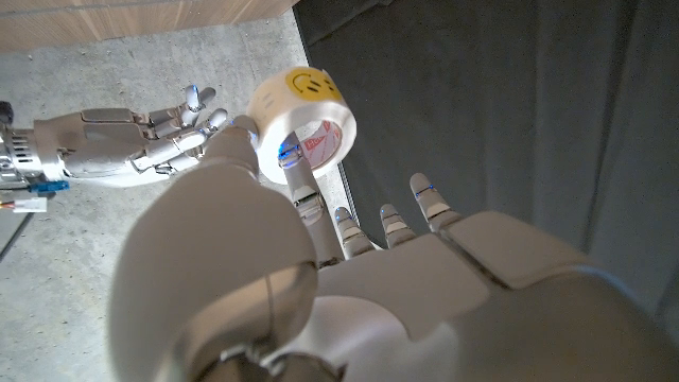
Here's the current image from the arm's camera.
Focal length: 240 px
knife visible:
0
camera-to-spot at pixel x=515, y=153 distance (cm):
44.3
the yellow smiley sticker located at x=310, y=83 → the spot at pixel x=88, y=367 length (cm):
112.6
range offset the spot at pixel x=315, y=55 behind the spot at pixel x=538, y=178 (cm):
39.6
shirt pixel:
not found
